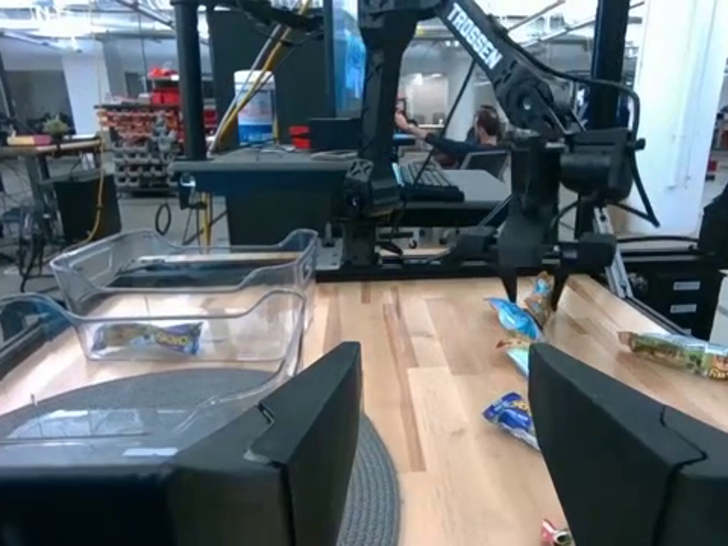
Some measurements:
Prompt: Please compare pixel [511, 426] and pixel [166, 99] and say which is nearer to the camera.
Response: pixel [511, 426]

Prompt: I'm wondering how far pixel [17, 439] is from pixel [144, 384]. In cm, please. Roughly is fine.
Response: 10

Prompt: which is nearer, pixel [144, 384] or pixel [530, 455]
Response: pixel [530, 455]

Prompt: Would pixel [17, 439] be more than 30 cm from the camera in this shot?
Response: Yes.

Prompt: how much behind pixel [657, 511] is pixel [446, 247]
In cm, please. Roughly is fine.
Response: 81

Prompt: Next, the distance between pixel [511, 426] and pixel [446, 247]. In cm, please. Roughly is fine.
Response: 52

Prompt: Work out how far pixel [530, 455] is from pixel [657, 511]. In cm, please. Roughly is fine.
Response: 32

